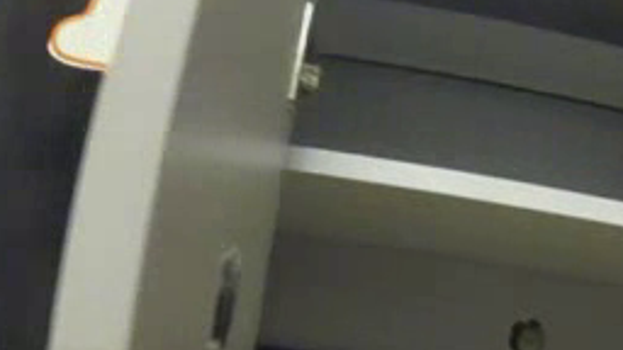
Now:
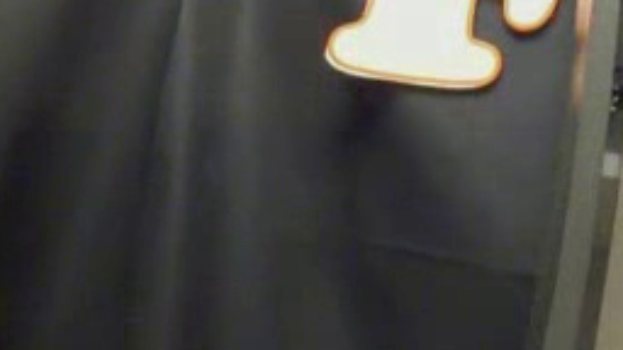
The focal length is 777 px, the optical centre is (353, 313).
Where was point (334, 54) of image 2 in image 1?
[57, 46]
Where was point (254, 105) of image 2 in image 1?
out of view
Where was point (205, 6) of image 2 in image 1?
out of view
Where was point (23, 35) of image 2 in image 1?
out of view
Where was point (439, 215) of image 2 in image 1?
hidden
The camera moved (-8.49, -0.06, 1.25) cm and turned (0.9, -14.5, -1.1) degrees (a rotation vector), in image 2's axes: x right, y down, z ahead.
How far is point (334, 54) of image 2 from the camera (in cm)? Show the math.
Match in image 1: (57, 46)
Lens distortion: too large to triangulate
Estimated depth: about 74.2 cm
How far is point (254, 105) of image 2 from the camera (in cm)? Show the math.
Match in image 1: out of view, so can't triangulate
Estimated depth: about 74.8 cm
